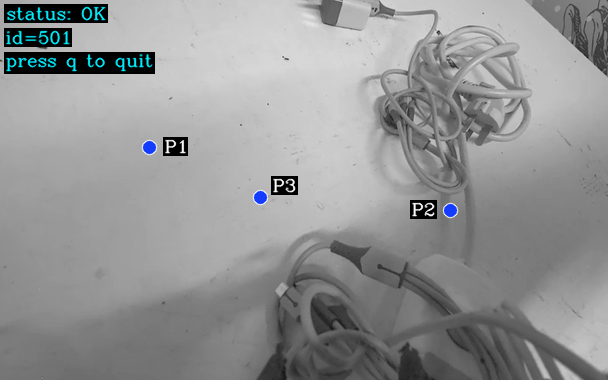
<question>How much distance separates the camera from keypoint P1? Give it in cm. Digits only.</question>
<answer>19.4</answer>
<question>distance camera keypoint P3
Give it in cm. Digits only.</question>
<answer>19.0</answer>
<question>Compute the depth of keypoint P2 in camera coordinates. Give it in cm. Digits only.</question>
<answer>21.3</answer>
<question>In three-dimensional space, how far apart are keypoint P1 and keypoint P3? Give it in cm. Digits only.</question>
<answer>7.2</answer>
